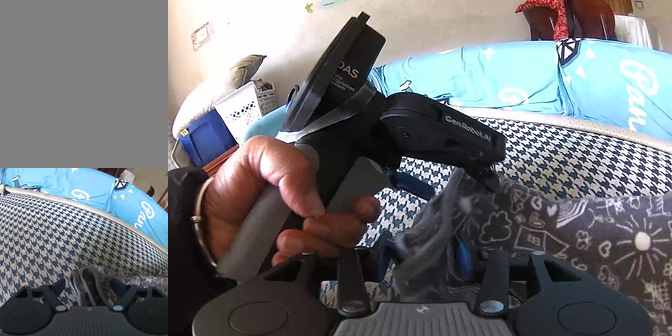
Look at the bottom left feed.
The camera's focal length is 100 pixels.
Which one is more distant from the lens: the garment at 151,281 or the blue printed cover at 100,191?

blue printed cover

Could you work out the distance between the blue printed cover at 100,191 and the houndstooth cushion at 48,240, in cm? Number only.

28.3

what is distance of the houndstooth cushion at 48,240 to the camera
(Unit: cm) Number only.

23.9

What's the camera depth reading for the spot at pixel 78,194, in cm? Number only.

35.4

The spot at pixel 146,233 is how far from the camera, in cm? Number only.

38.6

